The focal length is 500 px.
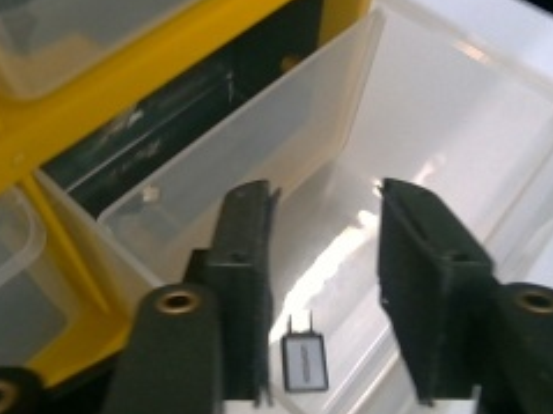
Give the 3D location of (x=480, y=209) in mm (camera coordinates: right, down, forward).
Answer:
(87, 1, 215)

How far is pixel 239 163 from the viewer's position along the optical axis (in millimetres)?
150

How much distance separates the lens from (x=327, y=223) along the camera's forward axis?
9.13 inches

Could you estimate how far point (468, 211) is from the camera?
0.216m

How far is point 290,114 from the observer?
6.28 inches

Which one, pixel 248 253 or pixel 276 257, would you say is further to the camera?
pixel 276 257

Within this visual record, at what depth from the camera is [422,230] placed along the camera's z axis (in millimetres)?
78

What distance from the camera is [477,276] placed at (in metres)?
0.070

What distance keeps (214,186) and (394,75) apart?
7.8 centimetres

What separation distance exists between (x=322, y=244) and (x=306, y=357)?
68 mm

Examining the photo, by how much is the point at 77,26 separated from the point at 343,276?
151 millimetres

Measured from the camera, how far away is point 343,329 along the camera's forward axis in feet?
0.675

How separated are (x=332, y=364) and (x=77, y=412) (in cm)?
14.7

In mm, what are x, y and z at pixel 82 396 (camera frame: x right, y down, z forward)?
(-25, 24, 65)

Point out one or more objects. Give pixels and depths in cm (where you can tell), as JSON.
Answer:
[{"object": "unlabelled component", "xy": [306, 361], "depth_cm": 16.8}, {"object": "clear drawer", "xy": [487, 149]}]

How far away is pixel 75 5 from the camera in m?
0.099

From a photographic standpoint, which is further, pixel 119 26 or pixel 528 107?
pixel 528 107
